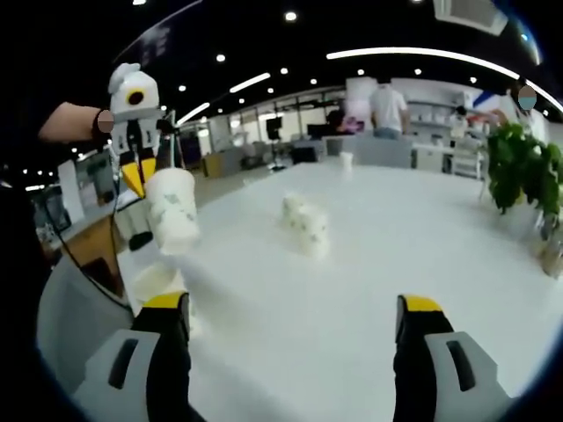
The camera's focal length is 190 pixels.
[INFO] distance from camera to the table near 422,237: 0.33 meters
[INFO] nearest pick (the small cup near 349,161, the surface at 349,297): The surface at 349,297
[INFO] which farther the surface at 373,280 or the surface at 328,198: The surface at 328,198
